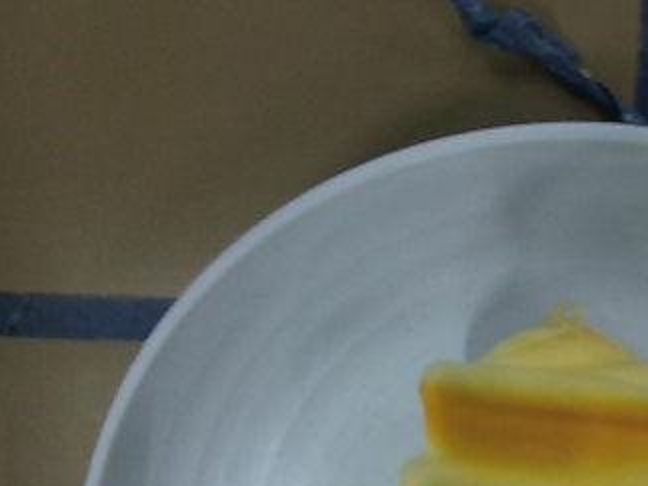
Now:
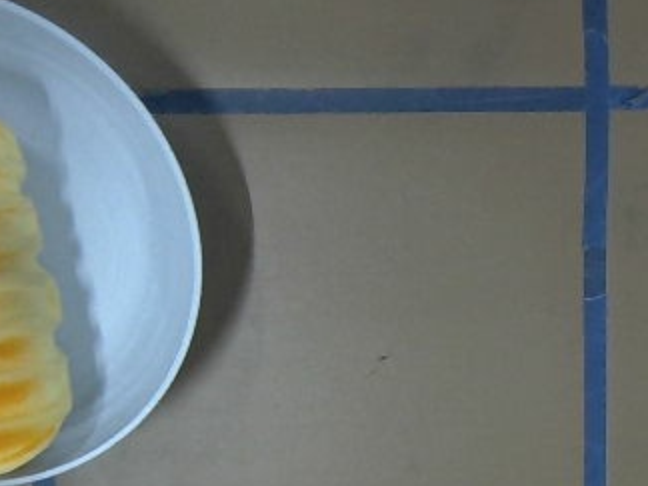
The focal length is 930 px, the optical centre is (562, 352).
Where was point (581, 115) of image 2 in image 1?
out of view
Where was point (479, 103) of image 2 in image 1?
out of view
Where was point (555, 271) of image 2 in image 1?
out of view
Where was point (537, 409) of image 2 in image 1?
out of view
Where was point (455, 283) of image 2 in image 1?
out of view
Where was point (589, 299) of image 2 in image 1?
out of view
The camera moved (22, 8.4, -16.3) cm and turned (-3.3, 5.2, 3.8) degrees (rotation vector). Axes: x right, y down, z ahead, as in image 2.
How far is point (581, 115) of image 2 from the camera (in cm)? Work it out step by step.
Match in image 1: out of view, so can't triangulate
Depth ≈ 38.6 cm
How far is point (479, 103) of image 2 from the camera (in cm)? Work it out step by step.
Match in image 1: out of view, so can't triangulate
Depth ≈ 38.3 cm
